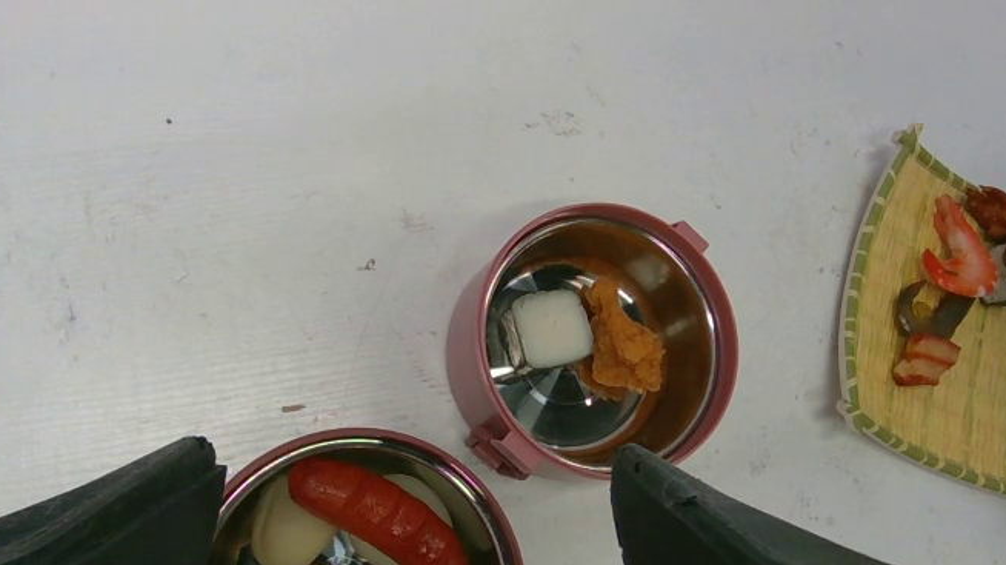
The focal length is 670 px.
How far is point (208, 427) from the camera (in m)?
0.356
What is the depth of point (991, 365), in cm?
46.4
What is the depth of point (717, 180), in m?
0.445
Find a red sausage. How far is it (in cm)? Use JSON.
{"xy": [340, 491], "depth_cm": 28.3}
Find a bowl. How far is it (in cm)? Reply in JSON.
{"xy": [622, 250], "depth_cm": 37.5}
